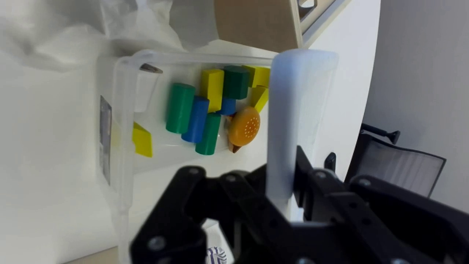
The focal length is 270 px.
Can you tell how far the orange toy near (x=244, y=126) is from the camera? 18.3in
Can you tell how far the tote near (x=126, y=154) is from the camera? 10.5in
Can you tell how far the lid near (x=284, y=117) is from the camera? 5.2in
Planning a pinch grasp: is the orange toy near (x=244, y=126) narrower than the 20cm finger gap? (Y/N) Y
